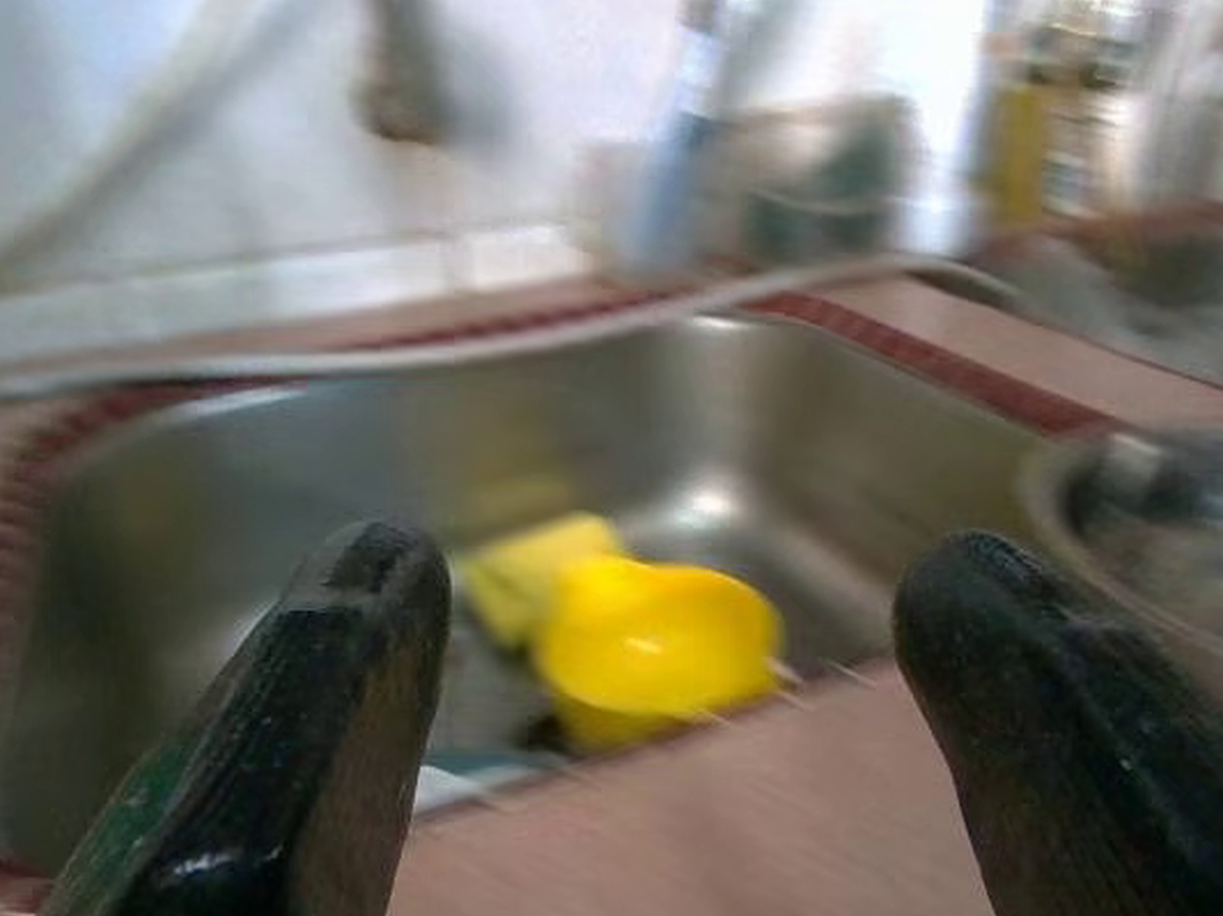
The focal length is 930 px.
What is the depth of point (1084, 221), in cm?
68.5
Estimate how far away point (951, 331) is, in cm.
47.6
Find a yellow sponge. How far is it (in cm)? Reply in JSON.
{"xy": [512, 572], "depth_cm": 53.4}
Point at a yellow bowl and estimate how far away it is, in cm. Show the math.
Location: (650, 648)
Endpoints: (542, 675), (760, 596)
Size in pixels = √((760 − 542)² + (675 − 596)²) = 232 px
Real size ≈ 10.9 cm
Depth = focal length × real size / size in pixels = 930 × 10.9 / 232 = 43.7 cm
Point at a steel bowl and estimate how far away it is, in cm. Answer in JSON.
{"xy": [1201, 526], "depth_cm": 27.7}
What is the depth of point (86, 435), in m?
0.423
